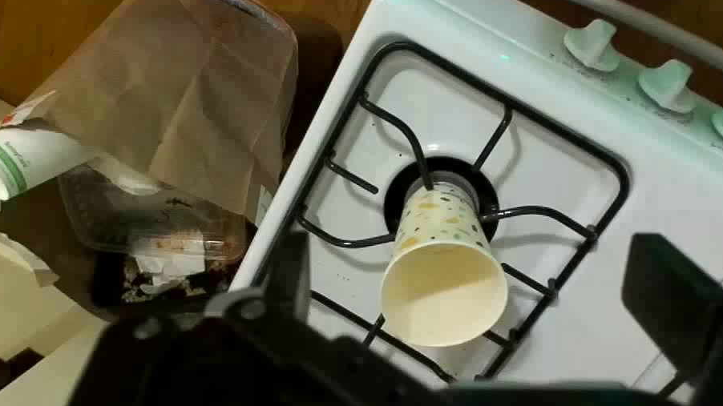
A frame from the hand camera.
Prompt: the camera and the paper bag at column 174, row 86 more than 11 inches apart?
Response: Yes

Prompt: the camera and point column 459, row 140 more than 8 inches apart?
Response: Yes

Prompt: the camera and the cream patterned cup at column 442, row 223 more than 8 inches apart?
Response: Yes

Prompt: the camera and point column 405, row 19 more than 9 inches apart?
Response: Yes

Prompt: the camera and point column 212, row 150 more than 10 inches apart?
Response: Yes

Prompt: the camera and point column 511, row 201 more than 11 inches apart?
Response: Yes

